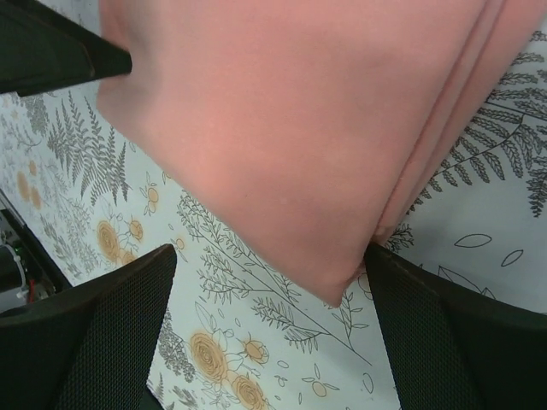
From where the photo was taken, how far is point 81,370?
0.077 metres

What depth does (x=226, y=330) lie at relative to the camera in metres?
0.231

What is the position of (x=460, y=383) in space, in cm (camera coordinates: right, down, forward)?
(4.2, 3.9, 7.4)

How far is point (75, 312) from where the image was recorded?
0.249 feet

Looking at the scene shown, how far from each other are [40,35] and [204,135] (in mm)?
77

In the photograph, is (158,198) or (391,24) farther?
(158,198)

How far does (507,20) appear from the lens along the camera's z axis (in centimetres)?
10.2

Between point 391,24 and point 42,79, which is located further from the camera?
point 42,79

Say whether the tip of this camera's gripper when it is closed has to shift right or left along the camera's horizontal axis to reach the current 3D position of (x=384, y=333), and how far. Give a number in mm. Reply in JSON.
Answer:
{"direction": "right", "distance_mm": 43}

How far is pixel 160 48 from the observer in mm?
187

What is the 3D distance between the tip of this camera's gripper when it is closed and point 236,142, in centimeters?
5.5

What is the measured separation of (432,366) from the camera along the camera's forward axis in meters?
0.087

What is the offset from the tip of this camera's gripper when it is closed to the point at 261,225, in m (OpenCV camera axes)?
(-0.004, -0.011, 0.007)

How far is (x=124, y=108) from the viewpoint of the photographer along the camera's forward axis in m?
0.225

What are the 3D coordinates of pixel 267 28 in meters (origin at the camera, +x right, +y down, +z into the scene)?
(-0.002, -0.076, 0.142)

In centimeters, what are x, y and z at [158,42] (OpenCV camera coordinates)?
(-6.5, -9.3, 18.7)

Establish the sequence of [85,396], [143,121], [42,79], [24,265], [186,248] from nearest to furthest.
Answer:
[85,396]
[42,79]
[143,121]
[186,248]
[24,265]

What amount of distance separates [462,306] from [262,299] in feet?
0.449

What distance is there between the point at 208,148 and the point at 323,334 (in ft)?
0.379

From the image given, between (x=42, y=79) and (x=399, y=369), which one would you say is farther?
(x=42, y=79)

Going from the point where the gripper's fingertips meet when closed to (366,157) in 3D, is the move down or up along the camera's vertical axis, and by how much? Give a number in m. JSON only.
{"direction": "up", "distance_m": 0.038}

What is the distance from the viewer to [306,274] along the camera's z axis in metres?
0.146

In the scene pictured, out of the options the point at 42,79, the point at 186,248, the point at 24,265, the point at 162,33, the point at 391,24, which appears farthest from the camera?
the point at 24,265

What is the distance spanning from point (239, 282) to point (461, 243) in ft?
0.425

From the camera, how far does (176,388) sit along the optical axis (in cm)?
29.1

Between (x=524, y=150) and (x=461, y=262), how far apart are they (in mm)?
46

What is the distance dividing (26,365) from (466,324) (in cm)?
8.7
